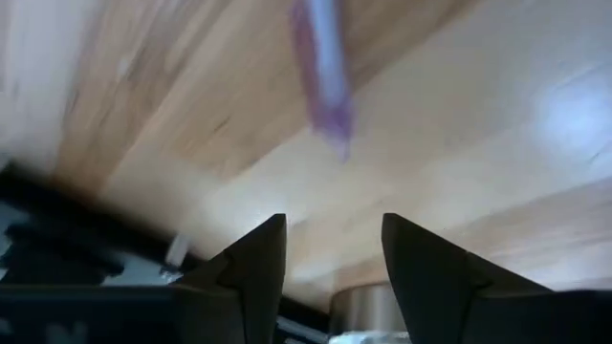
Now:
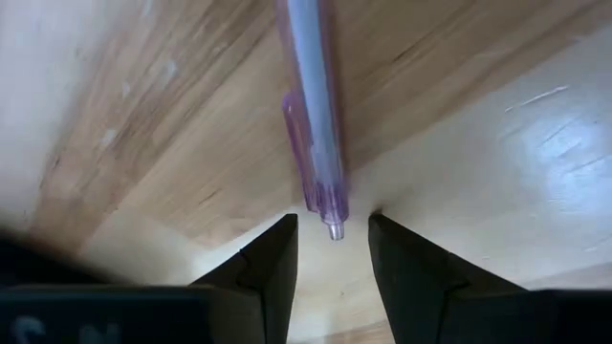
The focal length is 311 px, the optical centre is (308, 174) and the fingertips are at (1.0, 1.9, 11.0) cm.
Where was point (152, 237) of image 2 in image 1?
[169, 169]
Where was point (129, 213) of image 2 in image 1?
[146, 148]
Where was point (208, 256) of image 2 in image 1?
[224, 190]
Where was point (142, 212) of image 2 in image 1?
[158, 146]
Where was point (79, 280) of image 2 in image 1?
[102, 223]
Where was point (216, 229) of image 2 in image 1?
[230, 160]
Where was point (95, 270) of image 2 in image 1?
[115, 211]
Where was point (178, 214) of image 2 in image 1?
[192, 145]
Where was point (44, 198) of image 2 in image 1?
[66, 136]
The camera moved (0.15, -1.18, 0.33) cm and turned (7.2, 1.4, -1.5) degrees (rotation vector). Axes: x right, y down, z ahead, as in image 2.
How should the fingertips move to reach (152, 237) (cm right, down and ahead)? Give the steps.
Same point in image 1: (169, 169)
Lens distortion: small
With the camera's turn undone = (169, 169) rotated by (-7.2, -1.4, 1.5) degrees = (159, 205)
Shift in y = 205 - 237 = -32 px
Pixels from centre = 205 - 174 = 31 px
Depth = (focal length * move down - pixels from centre * move ahead) / shift = (311 * (-1.18) - 31 * 0.33) / (-32) = (-366.98 - 10.23) / (-32) = -377.21 / (-32) = 11.8 cm
Right of the camera = (x - centre x) * depth / focal length = (152 - 308) * 11.8 / 311 = -5.9 cm
Down from the camera = (y - centre y) * depth / focal length = (237 - 174) * 11.8 / 311 = 2.4 cm
From the fingertips = (right, down, depth) - fingertips = (-5.9, 2.4, 11.8) - (1.0, 1.9, 11.0) = (-6.9, 0.5, 0.8) cm
Between the fingers? no
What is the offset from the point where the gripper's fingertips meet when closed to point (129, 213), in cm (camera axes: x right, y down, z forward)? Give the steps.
Same point in image 1: (146, 148)
Lens distortion: small
With the camera's turn undone = (146, 148) rotated by (-7.2, -1.4, 1.5) degrees = (137, 183)
Shift in y = 183 - 213 = -30 px
Pixels from centre = 183 - 174 = 9 px
Depth = (focal length * move down - pixels from centre * move ahead) / shift = (311 * (-1.18) - 9 * 0.33) / (-30) = (-366.98 - 2.97) / (-30) = -369.95 / (-30) = 12.3 cm
Right of the camera = (x - centre x) * depth / focal length = (129 - 308) * 12.3 / 311 = -7.1 cm
Down from the camera = (y - centre y) * depth / focal length = (213 - 174) * 12.3 / 311 = 1.5 cm
From the fingertips = (right, down, depth) - fingertips = (-7.1, 1.5, 12.3) - (1.0, 1.9, 11.0) = (-8.1, -0.4, 1.3) cm
Between the fingers? no
